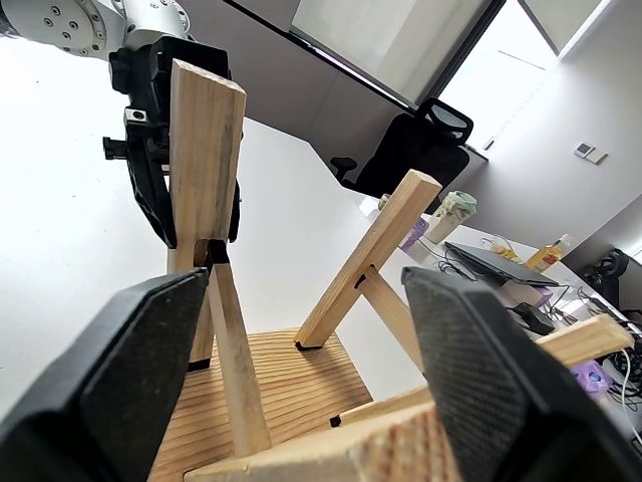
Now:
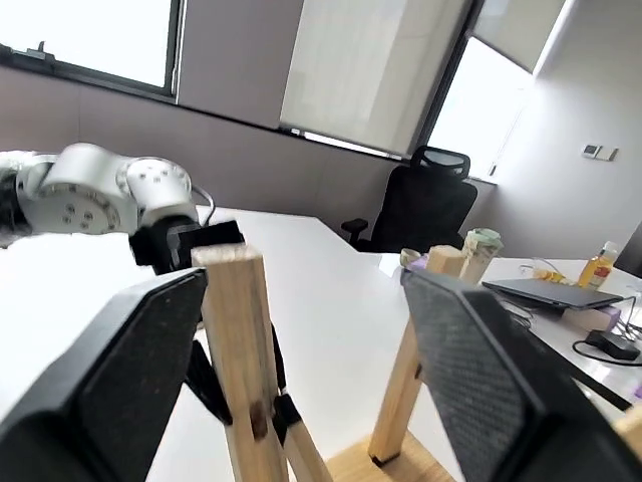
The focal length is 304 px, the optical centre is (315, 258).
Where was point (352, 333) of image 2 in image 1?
[319, 254]
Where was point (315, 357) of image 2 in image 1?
[281, 265]
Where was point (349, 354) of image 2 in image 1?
[312, 270]
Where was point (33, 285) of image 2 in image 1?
out of view
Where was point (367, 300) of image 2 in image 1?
[339, 230]
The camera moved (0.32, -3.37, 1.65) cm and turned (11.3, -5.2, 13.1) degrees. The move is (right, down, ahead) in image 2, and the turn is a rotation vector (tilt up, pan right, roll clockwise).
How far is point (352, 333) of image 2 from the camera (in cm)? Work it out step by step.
Match in image 1: (319, 254)
Lens distortion: small
Corrected for the turn = (319, 254) rotated by (-11.3, 5.2, -13.1) degrees = (353, 310)
Shift in y = 310 − 333 = -23 px
Pixels from centre = 310 − 258 = 52 px
Depth = (focal length × move down − pixels from centre × move ahead) ÷ shift = (304 × (-3.37) − 52 × 1.65) ÷ (-23) = (-1024.48 − 85.8) ÷ (-23) = -1110.28 ÷ (-23) = 48.3 cm
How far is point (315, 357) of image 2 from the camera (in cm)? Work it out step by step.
Match in image 1: (281, 265)
Lens distortion: small
Corrected for the turn = (281, 265) rotated by (-11.3, 5.2, -13.1) degrees = (318, 330)
Shift in y = 330 − 357 = -27 px
Pixels from centre = 330 − 258 = 72 px
Depth = (focal length × move down − pixels from centre × move ahead) ÷ shift = (304 × (-3.37) − 72 × 1.65) ÷ (-27) = (-1024.48 − 118.8) ÷ (-27) = -1143.28 ÷ (-27) = 42.3 cm
